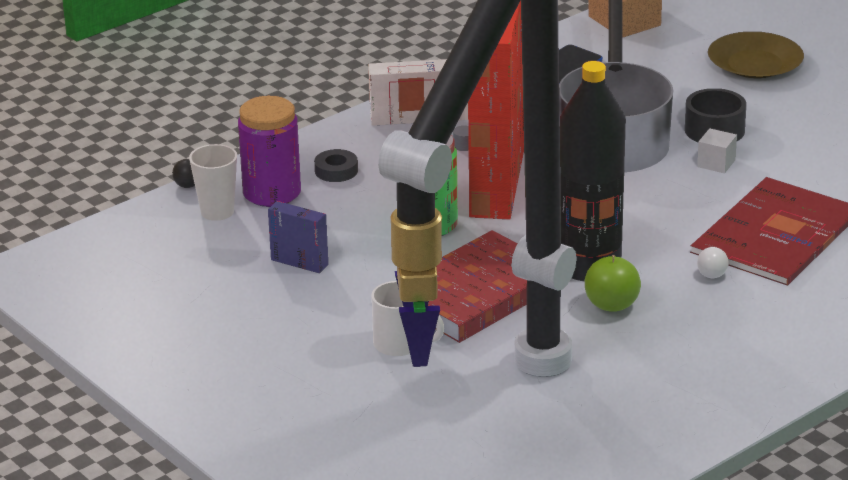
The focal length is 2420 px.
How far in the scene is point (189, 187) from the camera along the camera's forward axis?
3544mm

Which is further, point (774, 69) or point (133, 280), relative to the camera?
point (774, 69)

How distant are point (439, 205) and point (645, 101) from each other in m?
0.45

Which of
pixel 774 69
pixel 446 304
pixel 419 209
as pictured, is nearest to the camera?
pixel 419 209

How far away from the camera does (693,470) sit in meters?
2.97

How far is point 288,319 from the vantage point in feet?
10.70

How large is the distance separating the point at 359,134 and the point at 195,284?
0.46 metres

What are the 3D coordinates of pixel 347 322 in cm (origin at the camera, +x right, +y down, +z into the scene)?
(-10.3, 11.1, 325.2)

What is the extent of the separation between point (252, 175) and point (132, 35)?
7.655ft

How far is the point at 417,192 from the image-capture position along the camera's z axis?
8.937 feet

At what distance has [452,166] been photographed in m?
3.38

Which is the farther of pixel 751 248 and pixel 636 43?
pixel 636 43

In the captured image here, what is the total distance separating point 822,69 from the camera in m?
3.83

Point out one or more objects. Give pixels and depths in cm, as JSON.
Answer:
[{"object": "ball", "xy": [712, 262], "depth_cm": 329.9}, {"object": "cylinder", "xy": [461, 138], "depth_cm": 361.9}]

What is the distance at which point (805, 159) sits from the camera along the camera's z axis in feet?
11.78

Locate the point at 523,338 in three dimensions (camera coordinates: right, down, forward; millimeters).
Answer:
(129, 128, 3151)

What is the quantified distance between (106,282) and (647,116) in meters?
0.82

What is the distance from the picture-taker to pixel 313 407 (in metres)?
3.09
